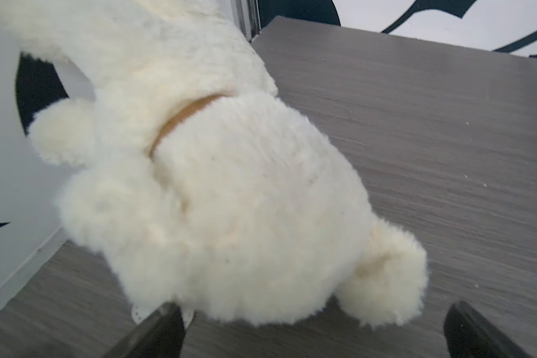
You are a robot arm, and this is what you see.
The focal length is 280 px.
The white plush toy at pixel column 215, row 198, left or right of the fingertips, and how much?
3.2 cm left
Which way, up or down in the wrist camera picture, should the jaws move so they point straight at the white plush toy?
Up
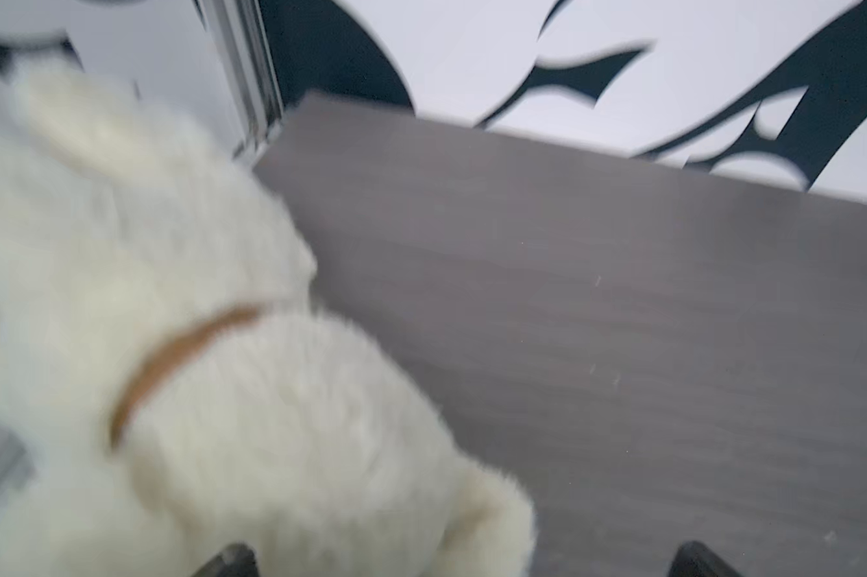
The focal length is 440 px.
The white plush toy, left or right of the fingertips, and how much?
6.0 cm left
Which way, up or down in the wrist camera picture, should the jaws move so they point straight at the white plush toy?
Up
